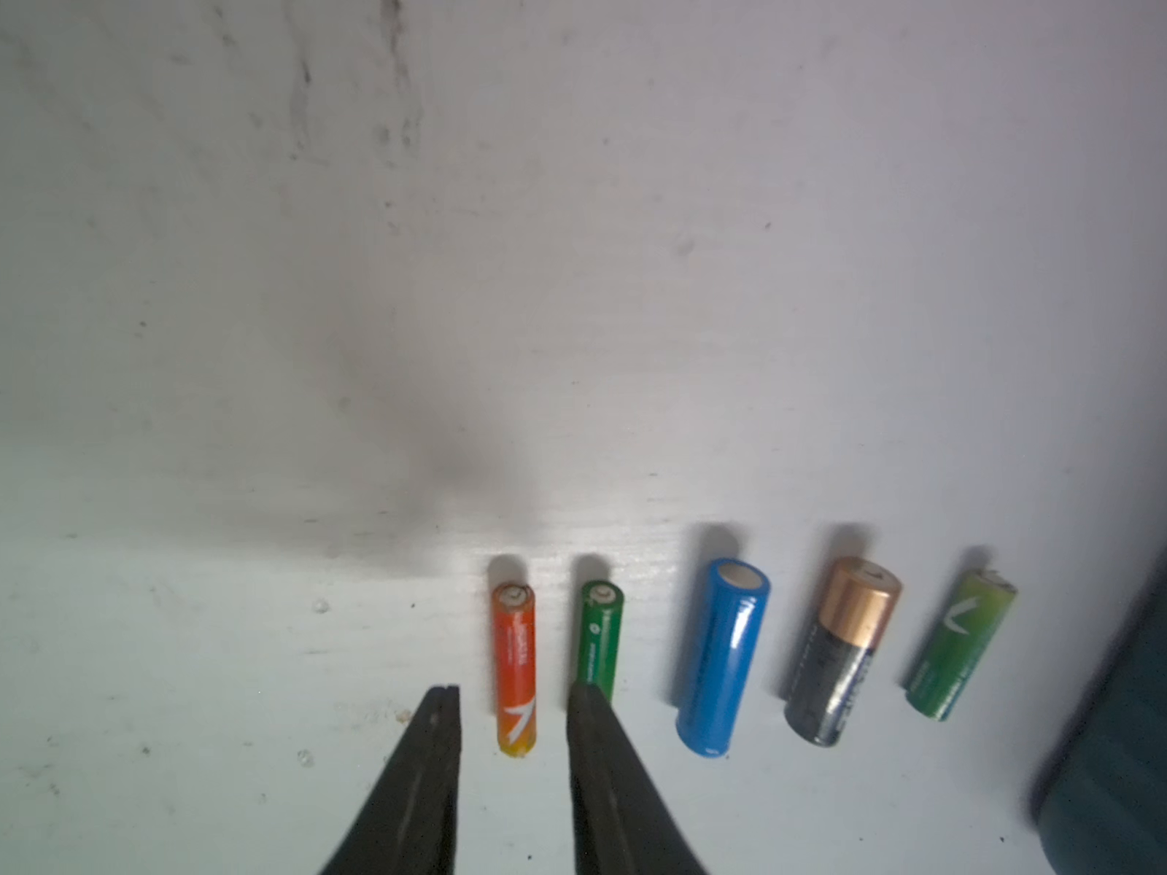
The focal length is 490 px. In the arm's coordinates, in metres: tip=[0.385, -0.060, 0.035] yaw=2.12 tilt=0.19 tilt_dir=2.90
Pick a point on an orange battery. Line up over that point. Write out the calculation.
Orange battery: at (516, 666)
Going straight down, the gripper lands at: (511, 642)
Error right in the image ≈ 0.001 m
Error up in the image ≈ -0.005 m
Image right, in the arm's axes = (cos(yaw), sin(yaw)) = (cos(2.12), sin(2.12)) = (-0.522, 0.853)
Image up, in the arm's axes = (-sin(yaw), cos(yaw)) = (-0.853, -0.522)
Move = error right · image right + error up · image up = 0.001 · (-0.522, 0.853) + (-0.005) · (-0.853, -0.522) = (0.004, 0.003) m
Goal = tip + move = (0.385, -0.060) + (0.004, 0.003) = (0.389, -0.057) m
Length of the move = √(0.004² + 0.003²) = 0.005 m
Lined up before the move (within 0.02 m)? 0.005 < 0.02, so yes
